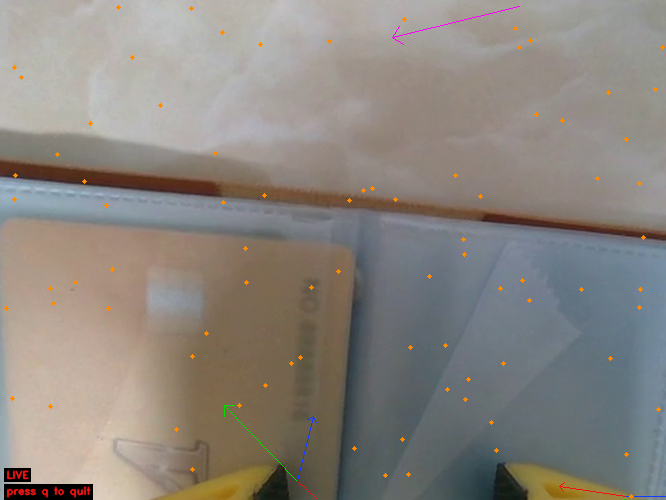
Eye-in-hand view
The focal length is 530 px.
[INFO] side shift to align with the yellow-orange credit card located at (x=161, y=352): Left: 3.8 cm.
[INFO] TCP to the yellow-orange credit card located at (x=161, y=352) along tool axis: 0.6 cm.
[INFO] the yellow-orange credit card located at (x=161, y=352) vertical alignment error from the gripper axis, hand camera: Up: 2.5 cm.
